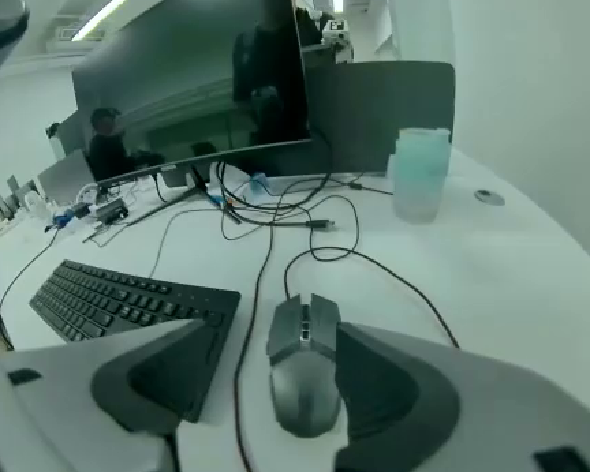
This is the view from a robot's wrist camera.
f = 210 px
Estimate how far from the lens the surface at column 104, row 319 is. Roughly is fine.
Roughly 17 cm
Estimate how far from the lens the black keyboard near column 118, row 299 is. Roughly is fine.
Roughly 20 cm
Estimate how far from the lens the surface at column 257, row 104 is. Roughly is fine.
Roughly 31 cm
Estimate how far from the lens the surface at column 267, row 261 is. Roughly is fine.
Roughly 28 cm
Estimate how far from the lens the surface at column 407, row 310 is. Roughly is fine.
Roughly 20 cm
